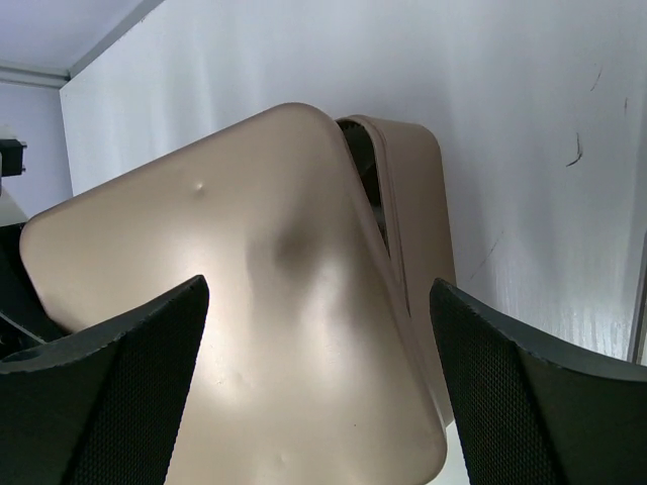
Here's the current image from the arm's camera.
1. the depth at the spot at (328, 452) in inches?
approximately 7in
2. From this vantage point, how far off is the spot at (609, 253) in inches?
approximately 7in
3. Is the spot at (456, 465) or the spot at (556, 265) the nearer one?
the spot at (556, 265)
